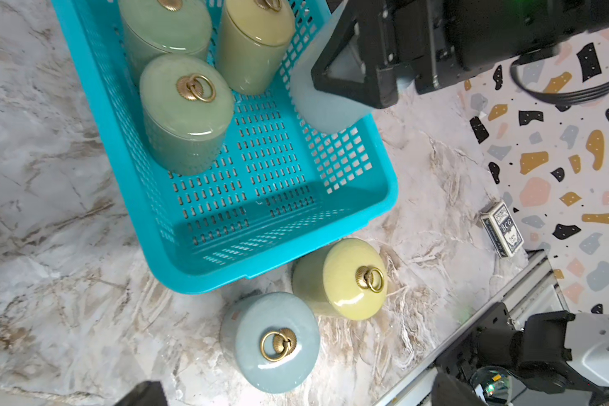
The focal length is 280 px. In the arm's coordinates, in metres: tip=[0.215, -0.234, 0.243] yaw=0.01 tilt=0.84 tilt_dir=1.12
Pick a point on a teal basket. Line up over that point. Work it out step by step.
Teal basket: pixel (293, 187)
Spot straight below the gripper: (203, 340)
Gap right in the image ≈ 0.100 m
Gap up in the image ≈ 0.178 m
Image right, in the arm's axes = (cos(yaw), sin(yaw)) = (cos(0.01), sin(0.01)) = (1.000, 0.010)
Image up, in the arm's axes = (-sin(yaw), cos(yaw)) = (-0.010, 1.000)
Move = gap right × image right + gap up × image up = 0.100 × (1.000, 0.010) + 0.178 × (-0.010, 1.000) = (0.098, 0.179) m
New position = tip + move = (0.215, -0.234) + (0.098, 0.179) = (0.313, -0.055) m
Distance to move = √(0.098² + 0.179²) = 0.204 m
Lined up before moving (within 0.02 m)? 0.204 ≥ 0.02, so no
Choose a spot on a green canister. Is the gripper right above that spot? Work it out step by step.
Green canister: pixel (166, 20)
Spot straight below the gripper: (203, 340)
Gap right in the image ≈ -0.066 m
Gap up in the image ≈ 0.261 m
Image right, in the arm's axes = (cos(yaw), sin(yaw)) = (cos(0.01), sin(0.01)) = (1.000, 0.010)
Image up, in the arm's axes = (-sin(yaw), cos(yaw)) = (-0.010, 1.000)
Move = gap right × image right + gap up × image up = -0.066 × (1.000, 0.010) + 0.261 × (-0.010, 1.000) = (-0.069, 0.260) m
New position = tip + move = (0.215, -0.234) + (-0.069, 0.260) = (0.146, 0.026) m
Distance to move = √((-0.069)² + 0.260²) = 0.269 m
Lined up (within 0.02 m)? 0.269 ≥ 0.02, so no
